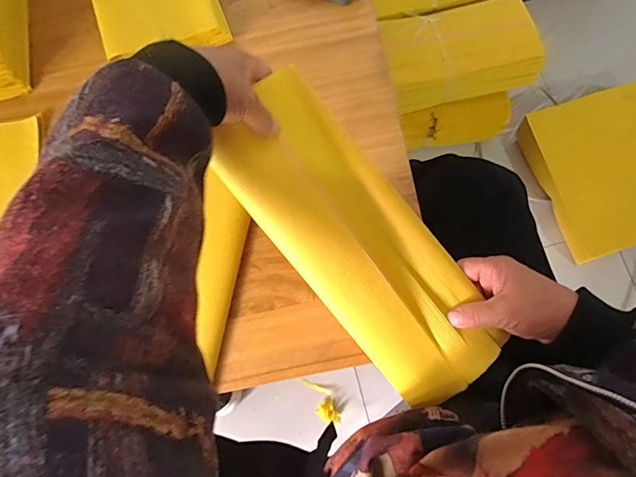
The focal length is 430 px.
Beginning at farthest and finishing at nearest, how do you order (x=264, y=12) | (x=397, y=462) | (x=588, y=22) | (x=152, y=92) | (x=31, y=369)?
1. (x=588, y=22)
2. (x=264, y=12)
3. (x=397, y=462)
4. (x=152, y=92)
5. (x=31, y=369)

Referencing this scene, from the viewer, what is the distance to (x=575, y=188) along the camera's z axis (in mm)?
807

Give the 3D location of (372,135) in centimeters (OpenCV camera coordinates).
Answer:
(6.0, -11.0, 45.8)

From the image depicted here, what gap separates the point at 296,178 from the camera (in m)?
0.377

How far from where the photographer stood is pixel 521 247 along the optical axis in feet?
1.510

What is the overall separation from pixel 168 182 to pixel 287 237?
0.147 m

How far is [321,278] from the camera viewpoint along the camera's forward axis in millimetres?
377

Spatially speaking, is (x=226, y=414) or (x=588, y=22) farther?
(x=588, y=22)

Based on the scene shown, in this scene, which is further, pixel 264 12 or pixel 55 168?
pixel 264 12

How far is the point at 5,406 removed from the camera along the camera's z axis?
153 millimetres

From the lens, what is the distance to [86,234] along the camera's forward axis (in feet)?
0.654

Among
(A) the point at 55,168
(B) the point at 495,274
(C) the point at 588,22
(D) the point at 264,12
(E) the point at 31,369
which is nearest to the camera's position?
(E) the point at 31,369

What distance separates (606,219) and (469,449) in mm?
712

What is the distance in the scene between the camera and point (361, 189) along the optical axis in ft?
1.282

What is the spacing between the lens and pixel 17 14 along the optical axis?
0.525 meters

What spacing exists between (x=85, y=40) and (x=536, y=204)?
2.704ft

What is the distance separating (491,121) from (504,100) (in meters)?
0.046

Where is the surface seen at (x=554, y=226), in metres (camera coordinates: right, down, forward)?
(0.498, -0.024, 0.860)

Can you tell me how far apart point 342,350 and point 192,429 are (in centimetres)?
23.1

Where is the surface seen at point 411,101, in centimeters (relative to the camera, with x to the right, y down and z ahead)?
(17.1, -24.5, 75.9)

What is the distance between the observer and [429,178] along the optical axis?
50.4 centimetres

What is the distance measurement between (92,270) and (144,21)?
391mm

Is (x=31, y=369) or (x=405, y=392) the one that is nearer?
(x=31, y=369)
